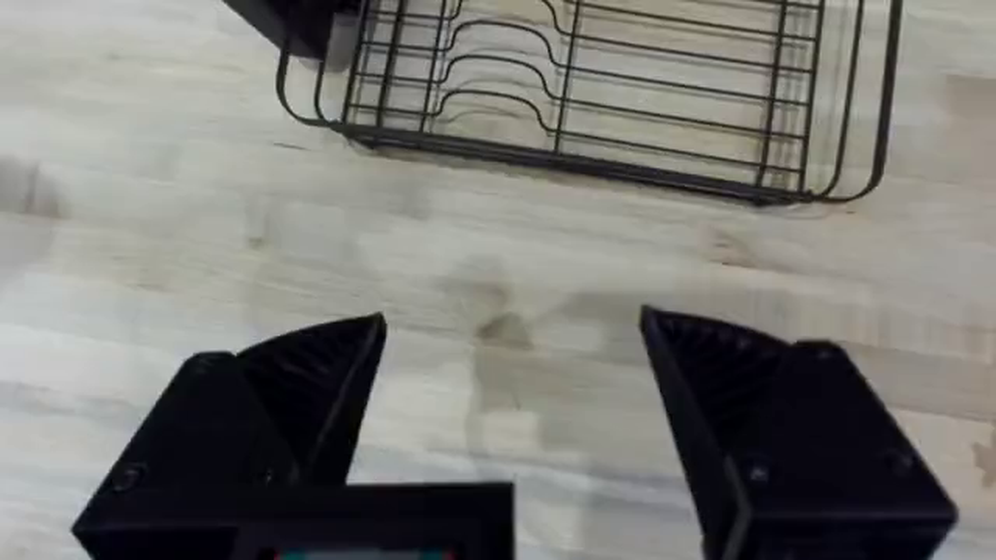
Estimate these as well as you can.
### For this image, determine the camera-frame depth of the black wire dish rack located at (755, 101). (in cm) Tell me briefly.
46.6 cm or so.

